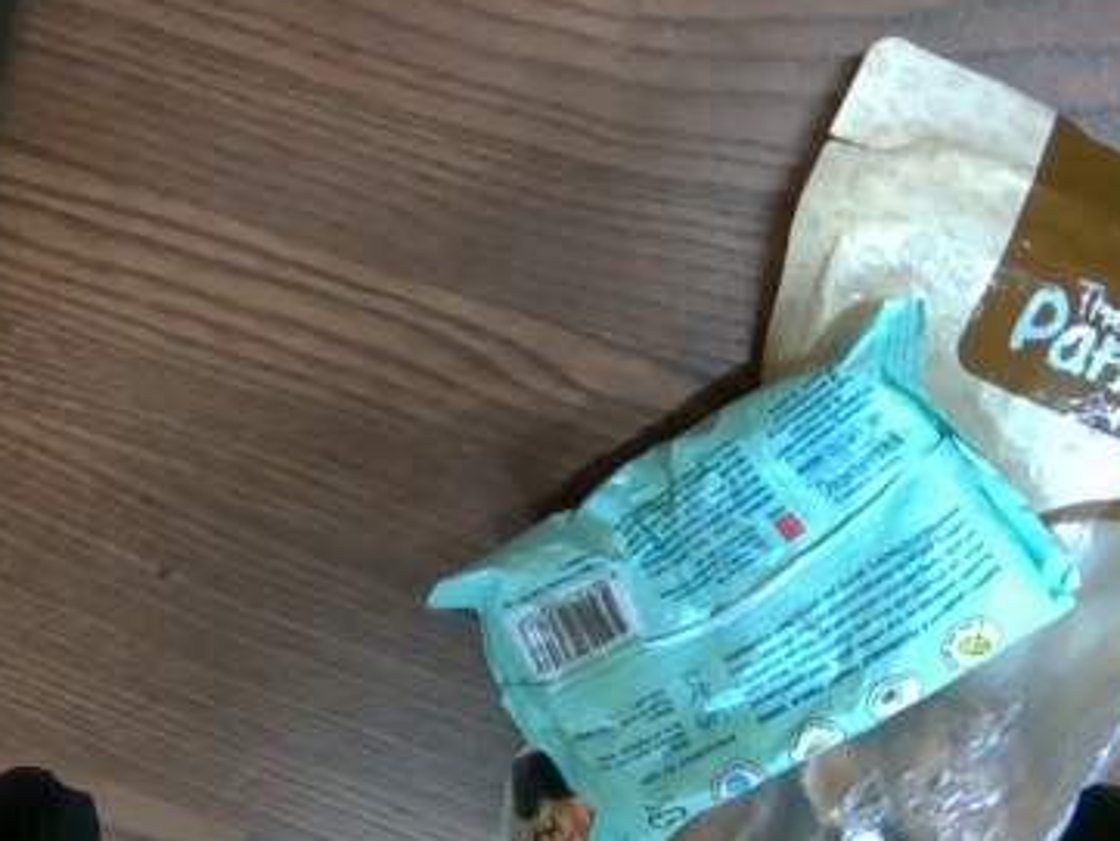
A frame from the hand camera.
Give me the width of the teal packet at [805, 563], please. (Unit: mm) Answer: 73 millimeters
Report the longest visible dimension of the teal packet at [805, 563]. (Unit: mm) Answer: 115 millimeters
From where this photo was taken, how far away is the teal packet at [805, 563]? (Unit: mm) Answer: 214 millimeters
